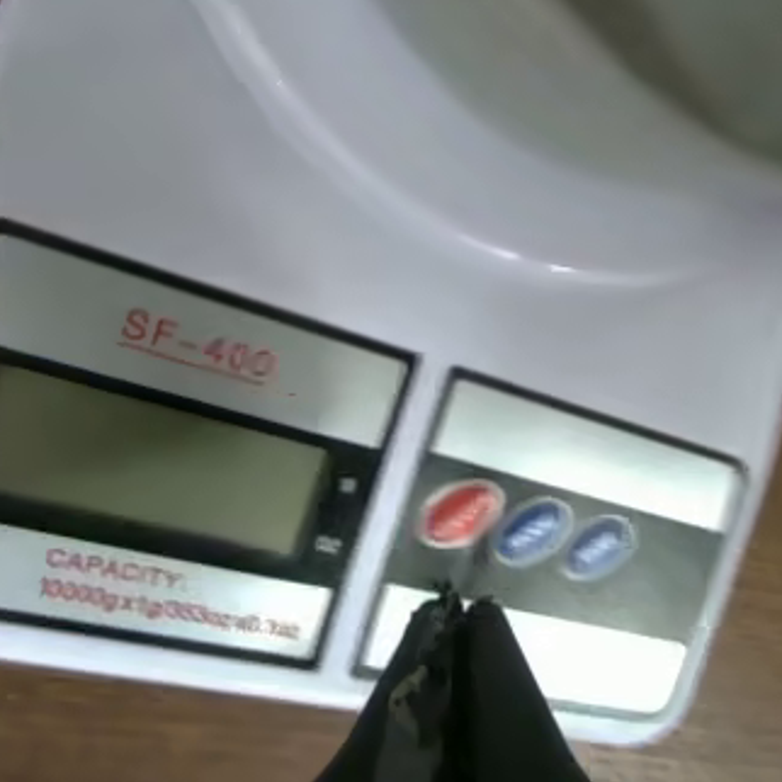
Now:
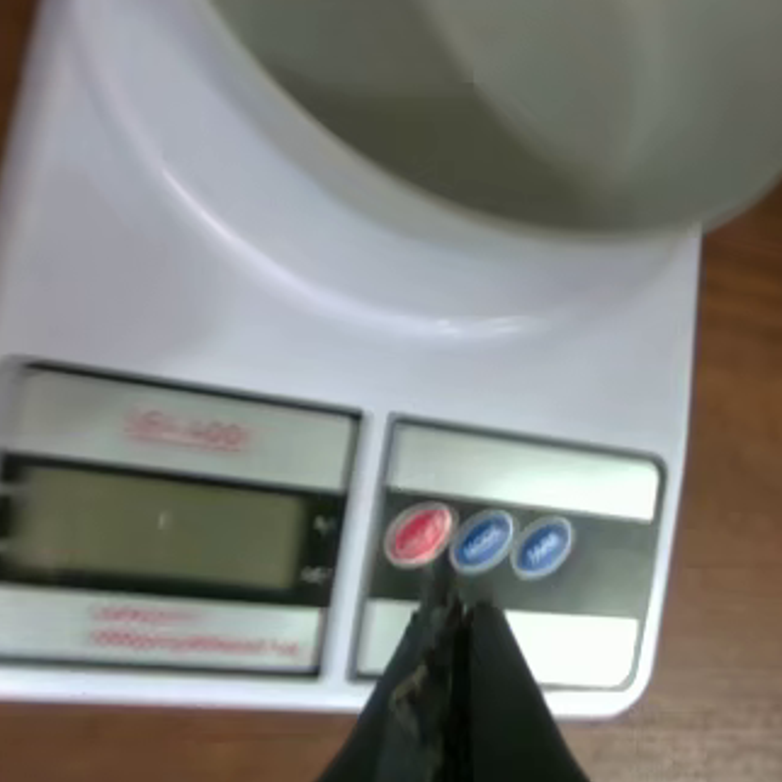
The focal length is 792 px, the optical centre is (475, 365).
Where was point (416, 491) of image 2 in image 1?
[463, 462]
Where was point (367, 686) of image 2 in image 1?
[370, 683]
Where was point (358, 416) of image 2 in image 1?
[411, 361]
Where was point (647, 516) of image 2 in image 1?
[716, 526]
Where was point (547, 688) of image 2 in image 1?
[570, 706]
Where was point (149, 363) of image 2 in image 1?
[162, 253]
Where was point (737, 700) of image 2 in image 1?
[762, 737]
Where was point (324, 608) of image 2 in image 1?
[334, 586]
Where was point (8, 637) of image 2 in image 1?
out of view
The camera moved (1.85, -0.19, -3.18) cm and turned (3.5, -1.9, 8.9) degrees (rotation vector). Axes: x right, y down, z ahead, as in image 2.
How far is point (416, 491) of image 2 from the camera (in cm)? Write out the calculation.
Match in image 1: (463, 462)
Lens distortion: small
Without the rotation = (463, 462) rotated by (-3.5, 1.9, -8.9) degrees = (508, 510)
Shift in x = 508 − 416 = 92 px
Pixels from centre = 508 − 475 = 33 px
Depth = (focal length × move right − pixels from centre × move ahead) ÷ shift = (792 × 1.85 − 33 × (-3.18)) ÷ 92 = (1465.2 − (-104.94)) ÷ 92 = 1570.14 ÷ 92 = 17.1 cm
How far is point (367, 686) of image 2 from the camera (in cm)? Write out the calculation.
Match in image 1: (370, 683)
Lens distortion: small
Without the rotation = (370, 683) rotated by (-3.5, 1.9, -8.9) degrees = (449, 750)
Shift in x = 449 − 367 = 82 px
Pixels from centre = 449 − 475 = -26 px
Depth = (focal length × move right − pixels from centre × move ahead) ÷ shift = (792 × 1.85 − (-26) × (-3.18)) ÷ 82 = (1465.2 − 82.68) ÷ 82 = 1382.52 ÷ 82 = 16.9 cm
